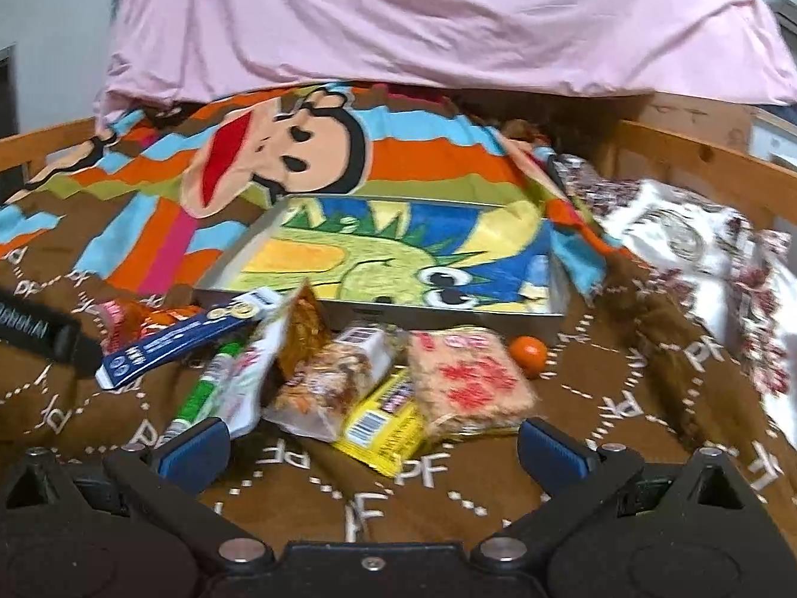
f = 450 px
Comparing how far the small orange fruit at 527,350 and the yellow pack at 383,427 are from the camera, the farther is the small orange fruit.
Seen from the camera, the green stick at 201,388 lies at a depth of 30.9cm.
To grasp the rice cake bar at 467,378, the gripper must open about 7.6cm.
The straight-line distance between the blue box at 177,343 and the white bag at 252,378 is 13.2cm.
